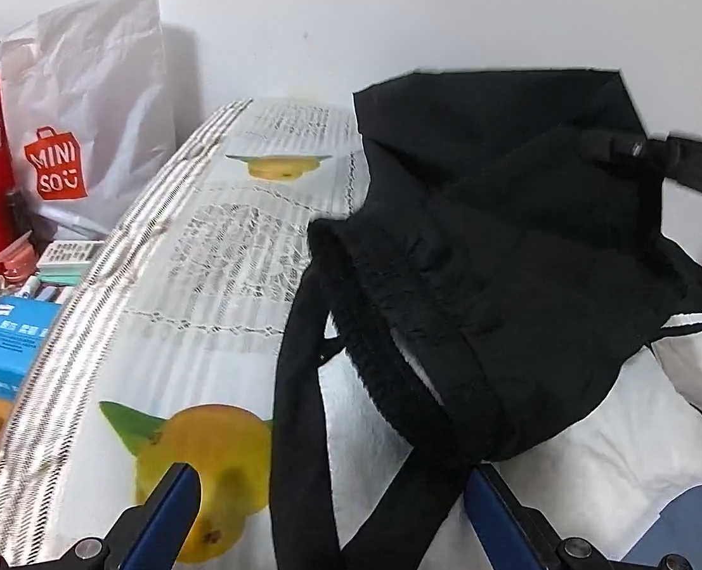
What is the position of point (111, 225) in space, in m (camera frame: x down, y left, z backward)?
(-0.087, 0.294, -0.419)

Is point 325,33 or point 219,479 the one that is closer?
point 219,479

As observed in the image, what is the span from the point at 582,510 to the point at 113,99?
53.2cm

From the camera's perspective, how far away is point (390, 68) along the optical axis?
436 millimetres

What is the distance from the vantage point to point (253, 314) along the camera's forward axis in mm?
193

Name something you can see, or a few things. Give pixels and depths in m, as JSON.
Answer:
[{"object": "white Miniso bag", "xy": [85, 114], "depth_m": 0.331}, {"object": "black sleeve", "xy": [307, 494], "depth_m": 0.109}, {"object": "lemon-print cloth", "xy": [212, 279], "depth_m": 0.205}, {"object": "blue box", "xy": [6, 349], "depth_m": 0.249}]

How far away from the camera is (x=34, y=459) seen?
0.106m

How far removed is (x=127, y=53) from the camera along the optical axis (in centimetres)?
33.1

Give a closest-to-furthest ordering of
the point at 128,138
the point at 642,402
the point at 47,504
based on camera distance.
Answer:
1. the point at 47,504
2. the point at 642,402
3. the point at 128,138

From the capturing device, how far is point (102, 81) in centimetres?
32.4

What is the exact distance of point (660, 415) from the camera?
0.176 meters

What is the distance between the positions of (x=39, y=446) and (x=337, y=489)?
0.408 feet

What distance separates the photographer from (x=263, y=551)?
0.105 m

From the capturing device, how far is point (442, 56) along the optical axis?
420 millimetres

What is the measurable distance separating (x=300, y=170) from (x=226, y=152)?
2.74 inches

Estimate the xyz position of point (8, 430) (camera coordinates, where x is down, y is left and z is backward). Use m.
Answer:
(0.054, 0.149, -0.112)

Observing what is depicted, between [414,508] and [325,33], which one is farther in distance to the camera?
[325,33]

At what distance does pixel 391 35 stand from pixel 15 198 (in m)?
0.505
